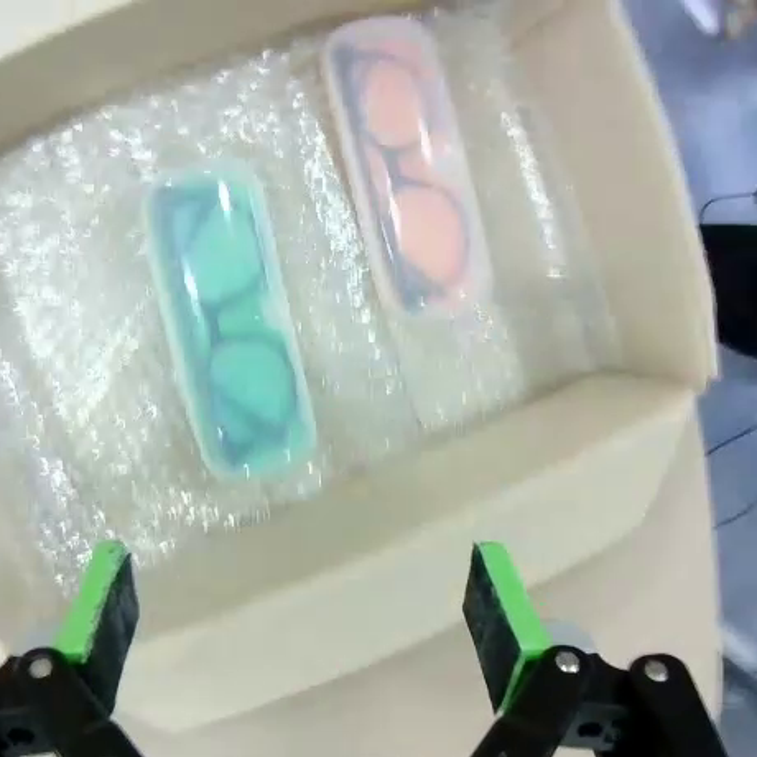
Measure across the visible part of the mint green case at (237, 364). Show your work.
Real size ≈ 16.3 cm
Edge pixels: (194, 172), (262, 475)
Apparent size = √((262 - 194)² + (475 - 172)²) = 311 px
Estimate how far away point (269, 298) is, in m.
0.292
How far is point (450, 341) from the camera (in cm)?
32.5
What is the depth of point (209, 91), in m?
0.273
